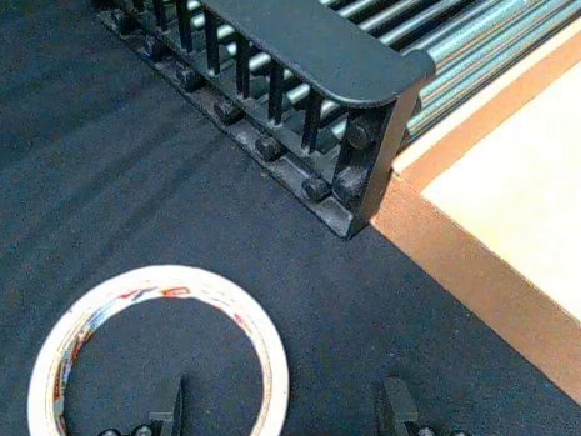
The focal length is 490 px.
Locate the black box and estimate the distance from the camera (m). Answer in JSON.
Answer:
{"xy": [286, 33], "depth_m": 0.159}

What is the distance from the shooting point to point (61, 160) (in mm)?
235

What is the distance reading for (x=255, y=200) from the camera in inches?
8.96

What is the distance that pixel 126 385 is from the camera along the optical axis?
174 mm

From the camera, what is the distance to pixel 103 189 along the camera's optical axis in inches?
8.92

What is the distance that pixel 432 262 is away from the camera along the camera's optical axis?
8.09 inches

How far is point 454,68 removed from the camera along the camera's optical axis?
0.186m

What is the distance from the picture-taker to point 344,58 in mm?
153

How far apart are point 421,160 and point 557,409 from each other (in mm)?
106

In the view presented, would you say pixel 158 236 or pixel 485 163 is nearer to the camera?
pixel 158 236

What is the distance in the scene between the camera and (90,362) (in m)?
0.178

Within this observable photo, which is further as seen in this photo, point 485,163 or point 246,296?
point 485,163

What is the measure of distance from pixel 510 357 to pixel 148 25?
24.1 cm

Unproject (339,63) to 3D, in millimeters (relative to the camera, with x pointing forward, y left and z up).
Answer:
(152, -14, 47)

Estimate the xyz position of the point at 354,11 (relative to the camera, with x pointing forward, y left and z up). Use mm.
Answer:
(301, -38, 123)

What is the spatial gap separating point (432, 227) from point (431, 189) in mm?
48

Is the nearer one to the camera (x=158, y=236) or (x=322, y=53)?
(x=322, y=53)

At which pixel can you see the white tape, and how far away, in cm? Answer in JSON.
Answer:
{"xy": [63, 370], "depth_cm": 17.2}

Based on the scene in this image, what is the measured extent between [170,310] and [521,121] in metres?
0.202
